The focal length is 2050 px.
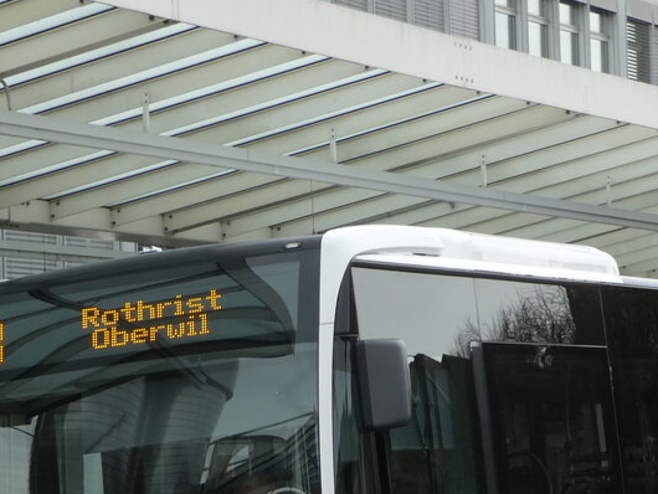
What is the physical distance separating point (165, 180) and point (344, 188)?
1.65 m

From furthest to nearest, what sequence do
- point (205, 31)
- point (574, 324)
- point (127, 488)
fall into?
1. point (205, 31)
2. point (574, 324)
3. point (127, 488)

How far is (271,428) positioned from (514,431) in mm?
1733

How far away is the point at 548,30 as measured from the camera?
1435 inches

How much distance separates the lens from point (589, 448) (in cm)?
1173

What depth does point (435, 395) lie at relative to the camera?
34.7ft

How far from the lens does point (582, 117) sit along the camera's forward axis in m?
18.6

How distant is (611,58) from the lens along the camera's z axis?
3878 cm

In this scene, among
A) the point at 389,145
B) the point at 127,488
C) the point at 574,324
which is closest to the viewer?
the point at 127,488

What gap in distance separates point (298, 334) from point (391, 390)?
0.59 metres

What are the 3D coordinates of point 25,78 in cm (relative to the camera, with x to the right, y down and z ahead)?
(-229, -127, 1581)

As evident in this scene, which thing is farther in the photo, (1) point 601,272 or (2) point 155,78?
(2) point 155,78

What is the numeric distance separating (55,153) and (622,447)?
23.4 feet

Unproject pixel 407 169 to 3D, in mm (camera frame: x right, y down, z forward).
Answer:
(776, -763, 20226)

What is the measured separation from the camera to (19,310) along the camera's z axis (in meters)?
10.8

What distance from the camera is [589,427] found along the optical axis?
11.8m

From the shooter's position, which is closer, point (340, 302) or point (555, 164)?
point (340, 302)

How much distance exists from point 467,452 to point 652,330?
247 centimetres

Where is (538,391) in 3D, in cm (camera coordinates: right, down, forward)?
(117, 81, 1138)

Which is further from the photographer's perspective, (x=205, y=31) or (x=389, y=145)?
(x=389, y=145)

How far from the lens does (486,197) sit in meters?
18.4

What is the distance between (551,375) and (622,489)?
947 mm

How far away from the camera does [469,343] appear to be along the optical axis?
1095 cm
